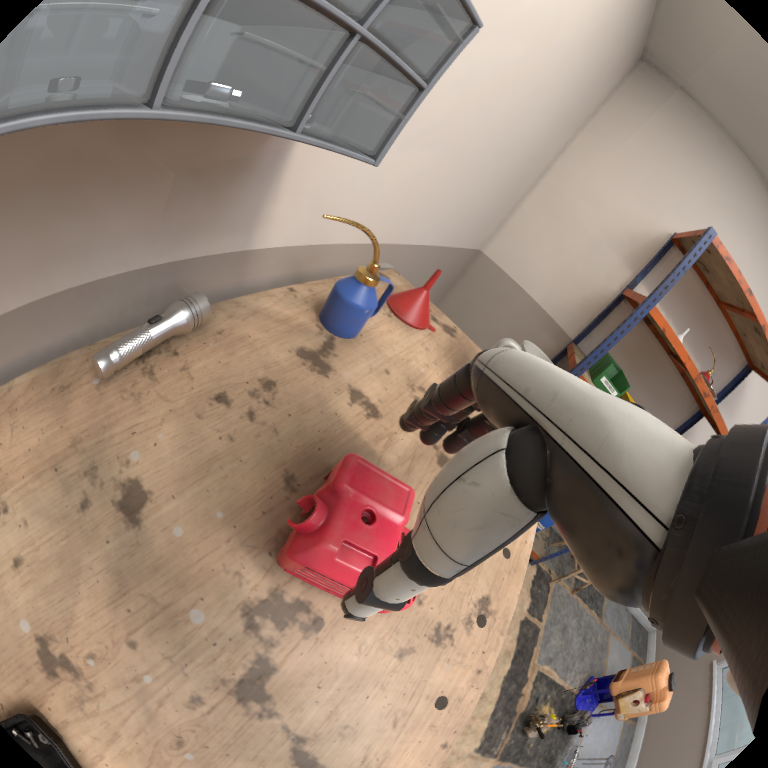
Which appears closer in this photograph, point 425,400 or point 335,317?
point 425,400

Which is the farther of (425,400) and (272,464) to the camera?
(272,464)

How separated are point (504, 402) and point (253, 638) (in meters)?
0.27

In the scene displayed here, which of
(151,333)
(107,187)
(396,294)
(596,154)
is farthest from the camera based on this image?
(596,154)

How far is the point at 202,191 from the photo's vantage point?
0.26 meters

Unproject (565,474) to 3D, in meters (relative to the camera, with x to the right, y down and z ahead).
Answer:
(0.052, 0.026, 0.076)

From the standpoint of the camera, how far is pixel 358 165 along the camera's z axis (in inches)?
16.36

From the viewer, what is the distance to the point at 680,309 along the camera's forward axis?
1044 mm

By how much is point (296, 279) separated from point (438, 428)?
0.44 metres

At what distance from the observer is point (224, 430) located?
0.30 meters

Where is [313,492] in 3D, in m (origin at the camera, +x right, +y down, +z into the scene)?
(-0.075, 0.115, 0.309)

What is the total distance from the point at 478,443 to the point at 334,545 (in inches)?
6.64

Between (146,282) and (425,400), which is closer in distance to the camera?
(425,400)

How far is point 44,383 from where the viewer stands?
0.608 feet

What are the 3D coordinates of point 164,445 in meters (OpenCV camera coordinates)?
(-0.215, 0.060, 0.247)

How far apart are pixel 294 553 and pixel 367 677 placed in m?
0.15

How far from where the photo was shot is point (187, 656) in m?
0.14

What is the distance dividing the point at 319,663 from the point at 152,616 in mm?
149

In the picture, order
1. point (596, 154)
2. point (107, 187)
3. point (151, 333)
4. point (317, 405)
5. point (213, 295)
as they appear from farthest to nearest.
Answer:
point (596, 154), point (213, 295), point (317, 405), point (151, 333), point (107, 187)

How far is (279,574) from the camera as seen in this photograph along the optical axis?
234mm

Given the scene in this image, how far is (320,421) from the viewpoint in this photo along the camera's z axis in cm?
37.4

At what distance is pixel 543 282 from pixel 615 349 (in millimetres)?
540

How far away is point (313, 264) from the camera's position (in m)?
0.57
